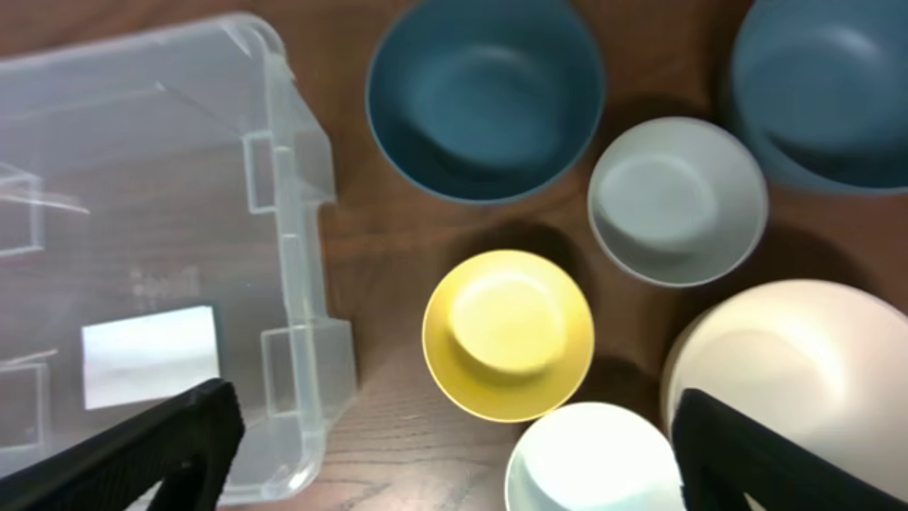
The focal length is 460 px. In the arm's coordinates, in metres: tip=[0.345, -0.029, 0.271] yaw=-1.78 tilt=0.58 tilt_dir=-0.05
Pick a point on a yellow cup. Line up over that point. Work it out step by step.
Yellow cup: pixel (508, 338)
Where the gripper would land: (486, 348)
Error right in the picture ≈ 0.017 m
Error up in the picture ≈ 0.008 m
Picture right, in the arm's axes = (cos(yaw), sin(yaw)) = (cos(-1.78), sin(-1.78)) = (-0.208, -0.978)
Picture up, in the arm's axes = (-sin(yaw), cos(yaw)) = (0.978, -0.208)
Move = error right × picture right + error up × picture up = 0.017 × (-0.208, -0.978) + 0.008 × (0.978, -0.208) = (0.004, -0.018) m
New position = tip + move = (0.345, -0.029) + (0.004, -0.018) = (0.349, -0.047) m
Length of the move = √(0.004² + (-0.018)²) = 0.018 m
Lined up before moving (within 0.02 m)? 0.018 < 0.02, so yes
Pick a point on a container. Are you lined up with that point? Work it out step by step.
Container: pixel (168, 175)
Where the gripper would land: (486, 348)
Error right in the picture ≈ -0.282 m
Error up in the picture ≈ 0.148 m
Picture right, in the arm's axes = (cos(yaw), sin(yaw)) = (cos(-1.78), sin(-1.78)) = (-0.208, -0.978)
Picture up, in the arm's axes = (-sin(yaw), cos(yaw)) = (0.978, -0.208)
Move = error right × picture right + error up × picture up = -0.282 × (-0.208, -0.978) + 0.148 × (0.978, -0.208) = (0.203, 0.245) m
New position = tip + move = (0.345, -0.029) + (0.203, 0.245) = (0.548, 0.216) m
Length of the move = √(0.203² + 0.245²) = 0.318 m
Lined up (within 0.02 m)? 0.318 ≥ 0.02, so no
